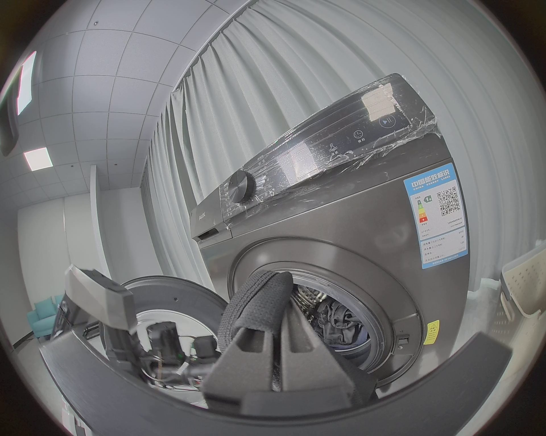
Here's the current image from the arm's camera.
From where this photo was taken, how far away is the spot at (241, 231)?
0.305 metres
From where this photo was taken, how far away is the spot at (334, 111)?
0.165 metres
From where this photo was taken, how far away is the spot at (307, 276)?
0.240 metres
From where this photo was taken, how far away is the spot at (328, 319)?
0.400 metres
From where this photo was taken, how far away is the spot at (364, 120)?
0.141 metres
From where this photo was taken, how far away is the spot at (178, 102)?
1.261 metres
